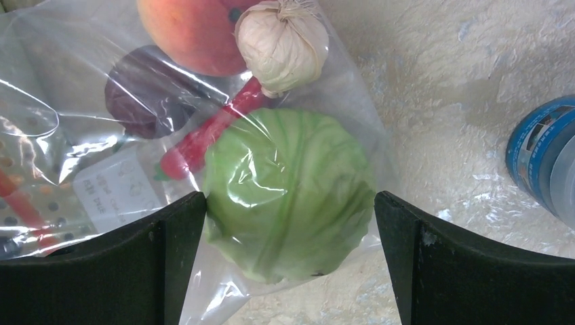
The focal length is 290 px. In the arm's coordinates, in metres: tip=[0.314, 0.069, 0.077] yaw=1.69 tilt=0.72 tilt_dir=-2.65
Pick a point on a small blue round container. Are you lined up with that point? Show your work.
Small blue round container: pixel (544, 132)
Going straight down, the gripper lands at: (290, 197)
Offset right in the picture ~ 0.119 m
Offset up in the picture ~ 0.033 m
Picture right, in the arm's axes = (cos(yaw), sin(yaw)) = (cos(1.69), sin(1.69)) = (-0.119, 0.993)
Picture up, in the arm's axes = (-sin(yaw), cos(yaw)) = (-0.993, -0.119)
Move = offset right * picture right + offset up * picture up = 0.119 * (-0.119, 0.993) + 0.033 * (-0.993, -0.119) = (-0.047, 0.114) m
Goal = tip + move = (0.314, 0.069) + (-0.047, 0.114) = (0.267, 0.183) m
Distance to move = sqrt((-0.047)**2 + 0.114**2) = 0.123 m
Lined up (within 0.02 m)? 0.123 >= 0.02, so no
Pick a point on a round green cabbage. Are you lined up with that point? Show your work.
Round green cabbage: pixel (290, 179)
Going straight down, the gripper lands at: (290, 197)
Offset right in the picture ~ 0.005 m
Offset up in the picture ~ 0.014 m
Picture right, in the arm's axes = (cos(yaw), sin(yaw)) = (cos(1.69), sin(1.69)) = (-0.119, 0.993)
Picture up, in the arm's axes = (-sin(yaw), cos(yaw)) = (-0.993, -0.119)
Move = offset right * picture right + offset up * picture up = 0.005 * (-0.119, 0.993) + 0.014 * (-0.993, -0.119) = (-0.014, 0.003) m
Goal = tip + move = (0.314, 0.069) + (-0.014, 0.003) = (0.300, 0.072) m
Distance to move = sqrt((-0.014)**2 + 0.003**2) = 0.014 m
Lined up (within 0.02 m)? 0.014 < 0.02, so yes
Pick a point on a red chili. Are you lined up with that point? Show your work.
Red chili: pixel (182, 162)
Going straight down, the gripper lands at: (290, 197)
Offset right in the picture ~ -0.097 m
Offset up in the picture ~ 0.004 m
Picture right, in the arm's axes = (cos(yaw), sin(yaw)) = (cos(1.69), sin(1.69)) = (-0.119, 0.993)
Picture up, in the arm's axes = (-sin(yaw), cos(yaw)) = (-0.993, -0.119)
Move = offset right * picture right + offset up * picture up = -0.097 * (-0.119, 0.993) + 0.004 * (-0.993, -0.119) = (0.008, -0.097) m
Goal = tip + move = (0.314, 0.069) + (0.008, -0.097) = (0.322, -0.028) m
Distance to move = sqrt(0.008**2 + (-0.097)**2) = 0.097 m
Lined up (within 0.02 m)? 0.097 >= 0.02, so no
